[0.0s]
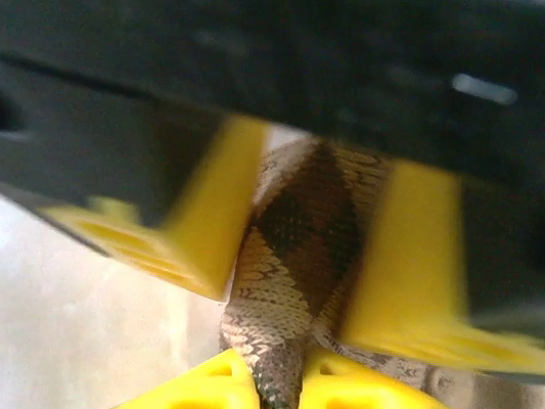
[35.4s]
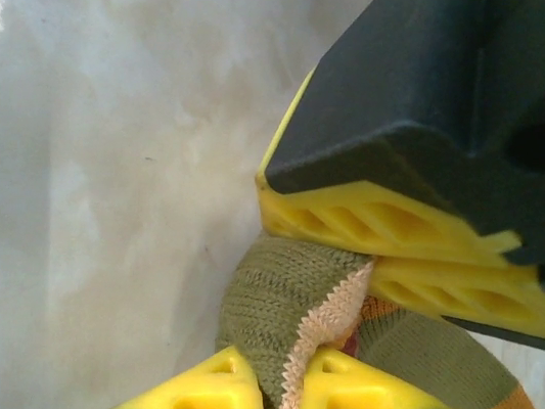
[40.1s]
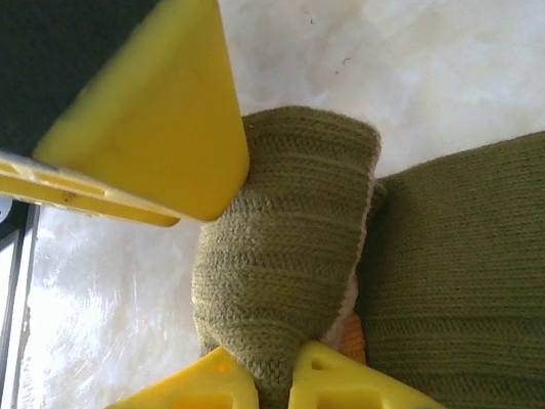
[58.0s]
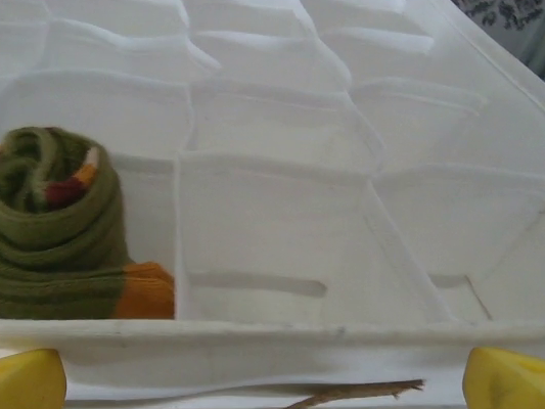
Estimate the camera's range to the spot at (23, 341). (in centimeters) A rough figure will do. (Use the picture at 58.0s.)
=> 8 cm.
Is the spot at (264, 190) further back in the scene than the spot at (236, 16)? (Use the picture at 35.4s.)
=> Nope.
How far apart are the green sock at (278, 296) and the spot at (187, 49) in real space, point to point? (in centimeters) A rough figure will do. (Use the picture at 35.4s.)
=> 6 cm.
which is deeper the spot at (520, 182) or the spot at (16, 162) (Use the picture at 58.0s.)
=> The spot at (520, 182).
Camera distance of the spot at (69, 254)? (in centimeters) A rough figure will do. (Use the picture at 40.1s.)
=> 20 cm.
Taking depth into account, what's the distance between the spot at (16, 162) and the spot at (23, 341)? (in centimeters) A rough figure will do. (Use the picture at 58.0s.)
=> 6 cm.
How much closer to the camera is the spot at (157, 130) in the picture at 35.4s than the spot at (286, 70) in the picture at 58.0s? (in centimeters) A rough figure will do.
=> 12 cm.
